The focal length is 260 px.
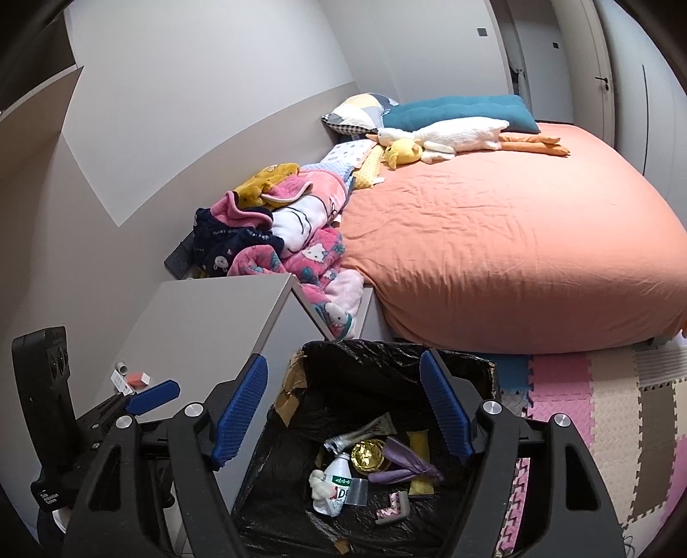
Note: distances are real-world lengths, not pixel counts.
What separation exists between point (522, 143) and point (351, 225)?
1.07 metres

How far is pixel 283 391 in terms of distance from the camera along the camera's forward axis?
0.40 metres

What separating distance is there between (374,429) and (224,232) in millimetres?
599

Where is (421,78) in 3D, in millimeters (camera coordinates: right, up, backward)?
(753, 2057, -1874)

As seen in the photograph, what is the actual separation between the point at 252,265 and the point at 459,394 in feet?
1.88

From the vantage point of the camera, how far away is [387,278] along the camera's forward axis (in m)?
0.79

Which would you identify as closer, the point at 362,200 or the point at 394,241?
the point at 394,241

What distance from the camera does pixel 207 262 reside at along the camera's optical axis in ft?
2.20

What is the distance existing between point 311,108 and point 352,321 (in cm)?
142.5

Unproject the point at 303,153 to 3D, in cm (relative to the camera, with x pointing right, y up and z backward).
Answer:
(-22.3, 74.9, -130.2)

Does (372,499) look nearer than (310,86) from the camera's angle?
Yes

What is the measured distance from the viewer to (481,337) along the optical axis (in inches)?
30.55

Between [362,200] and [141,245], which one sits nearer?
[141,245]

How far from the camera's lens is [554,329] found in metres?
0.65

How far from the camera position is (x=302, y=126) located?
4.211ft

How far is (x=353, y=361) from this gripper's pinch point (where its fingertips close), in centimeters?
29.8

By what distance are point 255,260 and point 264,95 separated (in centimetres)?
97.5

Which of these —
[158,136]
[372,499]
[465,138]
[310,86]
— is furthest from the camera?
[310,86]

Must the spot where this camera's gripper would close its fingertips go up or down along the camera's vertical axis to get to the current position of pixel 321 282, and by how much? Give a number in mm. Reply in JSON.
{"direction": "up", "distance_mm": 55}

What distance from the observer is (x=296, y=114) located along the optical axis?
1232 mm

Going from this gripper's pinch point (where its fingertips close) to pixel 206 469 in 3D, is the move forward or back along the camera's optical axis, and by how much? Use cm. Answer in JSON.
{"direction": "back", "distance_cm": 7.9}

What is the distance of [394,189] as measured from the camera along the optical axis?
3.576ft

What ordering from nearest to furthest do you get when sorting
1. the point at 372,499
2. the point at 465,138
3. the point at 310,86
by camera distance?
the point at 372,499 → the point at 465,138 → the point at 310,86

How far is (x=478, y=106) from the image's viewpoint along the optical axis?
1206mm

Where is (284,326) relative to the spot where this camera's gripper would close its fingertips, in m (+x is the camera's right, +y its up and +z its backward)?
(-0.098, -0.025, -0.287)

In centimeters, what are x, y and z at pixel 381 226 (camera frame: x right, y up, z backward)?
(13.5, 22.7, -93.1)

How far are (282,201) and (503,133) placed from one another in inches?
51.69
